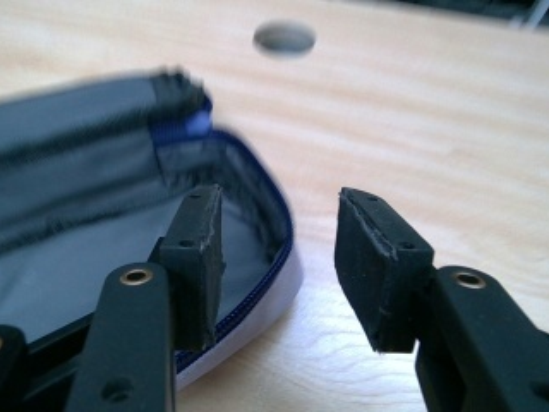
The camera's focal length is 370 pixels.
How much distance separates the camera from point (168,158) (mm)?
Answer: Maybe 216 mm.
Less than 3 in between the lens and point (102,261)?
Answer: no
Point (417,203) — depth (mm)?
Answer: 213 mm or so.
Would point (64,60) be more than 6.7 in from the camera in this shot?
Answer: yes
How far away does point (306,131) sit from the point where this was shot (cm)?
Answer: About 24.1 cm.
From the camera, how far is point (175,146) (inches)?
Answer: I'd estimate 8.6 in.
